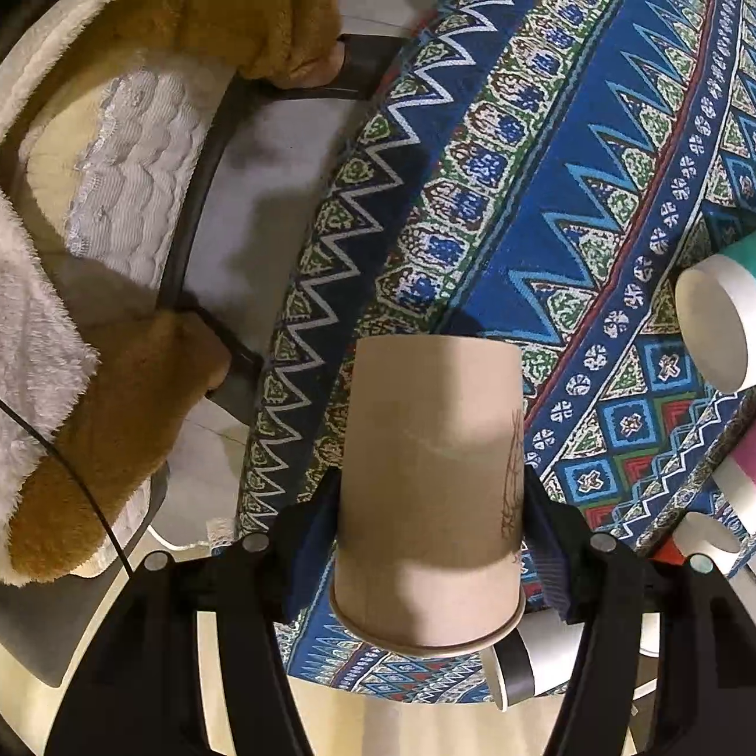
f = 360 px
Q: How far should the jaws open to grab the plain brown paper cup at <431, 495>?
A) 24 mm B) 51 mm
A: B
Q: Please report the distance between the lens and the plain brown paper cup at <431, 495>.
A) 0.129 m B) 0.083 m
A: B
